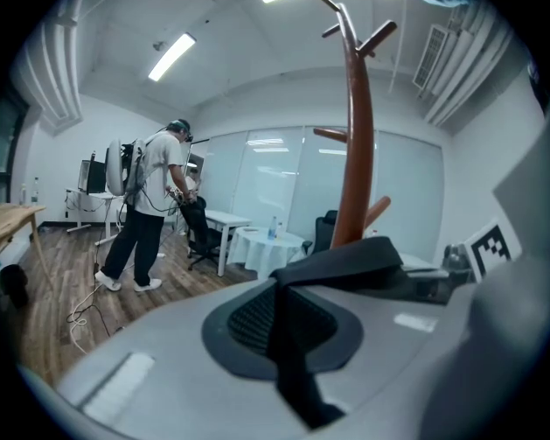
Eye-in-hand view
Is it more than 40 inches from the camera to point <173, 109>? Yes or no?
Yes

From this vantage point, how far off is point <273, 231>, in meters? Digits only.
1.273

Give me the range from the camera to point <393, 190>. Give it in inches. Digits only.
53.9

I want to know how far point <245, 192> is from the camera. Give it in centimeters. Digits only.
219.4

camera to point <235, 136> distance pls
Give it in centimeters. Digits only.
230.6

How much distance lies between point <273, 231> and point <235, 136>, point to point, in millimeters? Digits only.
2207

